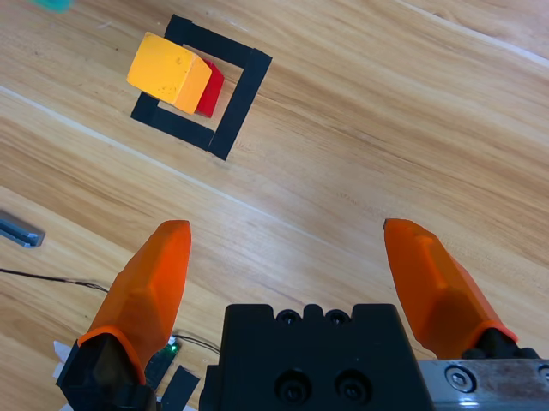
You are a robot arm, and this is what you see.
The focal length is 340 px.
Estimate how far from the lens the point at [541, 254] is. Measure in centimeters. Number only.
29
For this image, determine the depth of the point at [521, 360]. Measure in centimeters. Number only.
8
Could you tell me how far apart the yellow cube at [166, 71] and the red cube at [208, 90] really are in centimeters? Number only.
5
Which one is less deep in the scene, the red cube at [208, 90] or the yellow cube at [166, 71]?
yellow cube
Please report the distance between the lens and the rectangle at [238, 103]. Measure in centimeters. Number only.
31
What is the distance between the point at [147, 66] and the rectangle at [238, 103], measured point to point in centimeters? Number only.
9
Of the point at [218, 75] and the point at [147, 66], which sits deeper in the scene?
point at [218, 75]
